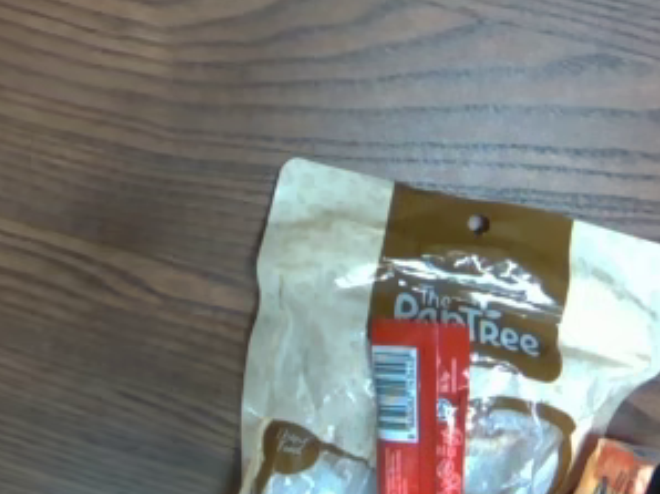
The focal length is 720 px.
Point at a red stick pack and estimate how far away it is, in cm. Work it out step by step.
Location: (417, 348)
Endpoints: (379, 484), (461, 484)
Size in pixels = 461 − 379 = 82 px
Real size ≈ 2.8 cm
Distance = focal length × real size / size in pixels = 720 × 2.8 / 82 = 24.6 cm
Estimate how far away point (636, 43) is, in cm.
26.9
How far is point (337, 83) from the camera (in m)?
0.276
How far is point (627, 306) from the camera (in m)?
0.264
